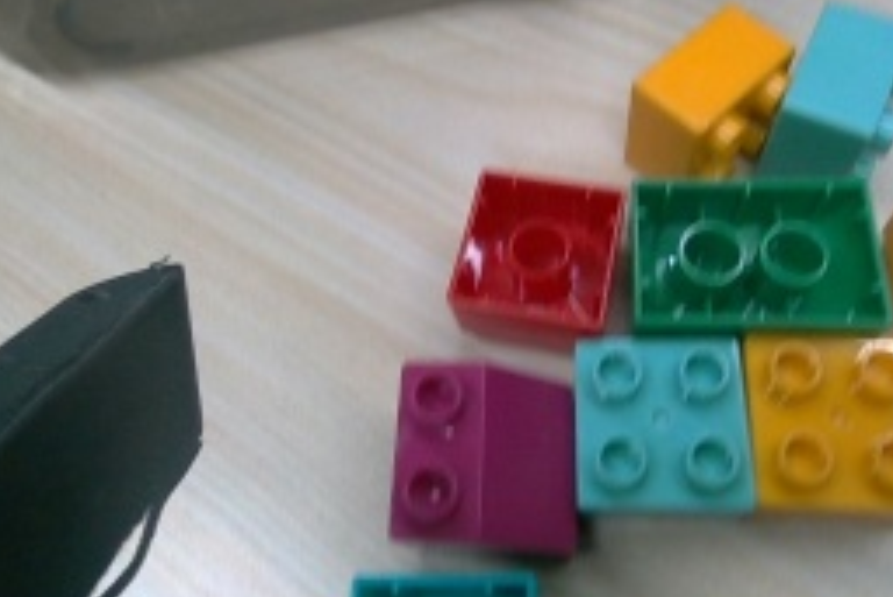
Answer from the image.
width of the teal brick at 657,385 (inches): 1.2
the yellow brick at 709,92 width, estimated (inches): 1.7
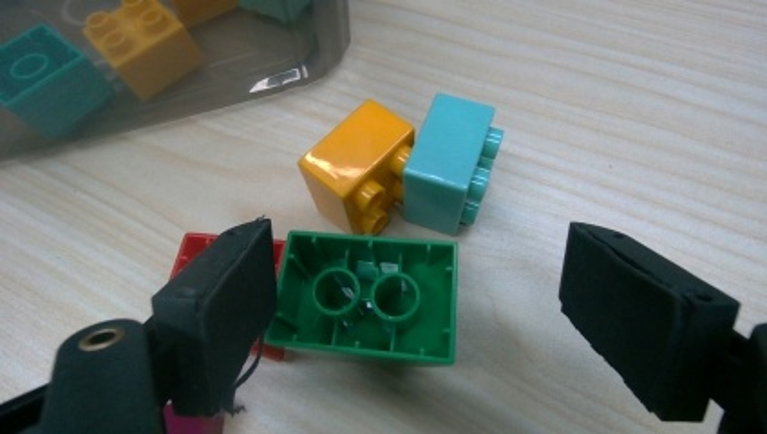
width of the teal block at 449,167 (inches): 0.9
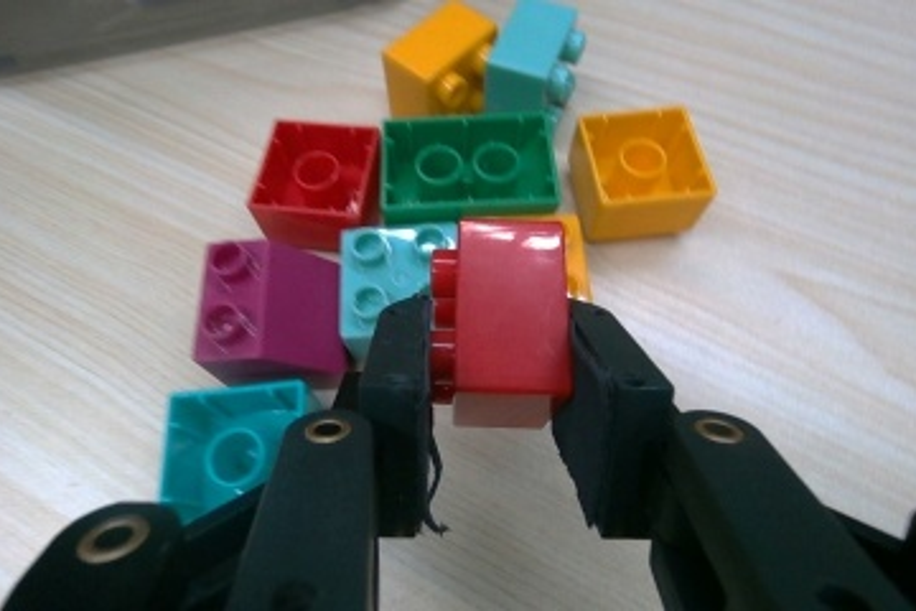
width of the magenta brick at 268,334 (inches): 1.3
